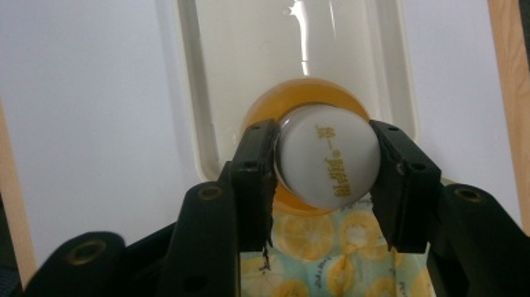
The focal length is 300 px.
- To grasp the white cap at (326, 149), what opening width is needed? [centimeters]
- about 3.2 cm
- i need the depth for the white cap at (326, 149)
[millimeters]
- about 91 mm
